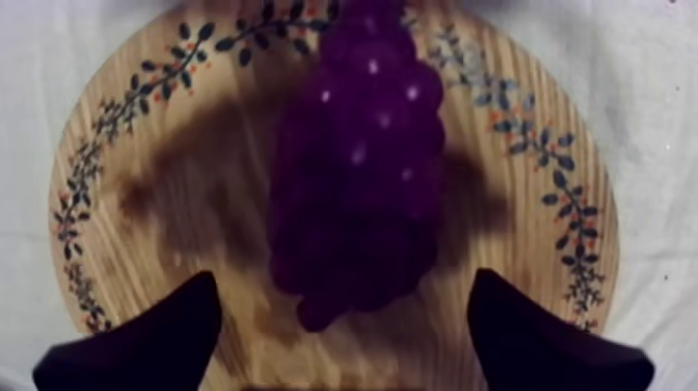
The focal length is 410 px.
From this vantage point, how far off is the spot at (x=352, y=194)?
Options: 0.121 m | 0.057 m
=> 0.121 m
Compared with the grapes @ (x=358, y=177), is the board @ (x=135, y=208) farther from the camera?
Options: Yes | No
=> Yes
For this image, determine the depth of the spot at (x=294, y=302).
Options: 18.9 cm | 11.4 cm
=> 18.9 cm
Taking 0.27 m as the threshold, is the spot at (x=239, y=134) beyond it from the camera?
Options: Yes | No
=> No
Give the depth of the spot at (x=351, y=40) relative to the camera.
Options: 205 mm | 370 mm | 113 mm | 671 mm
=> 113 mm
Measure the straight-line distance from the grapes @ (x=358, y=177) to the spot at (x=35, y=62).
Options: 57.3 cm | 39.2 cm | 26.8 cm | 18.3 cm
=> 18.3 cm
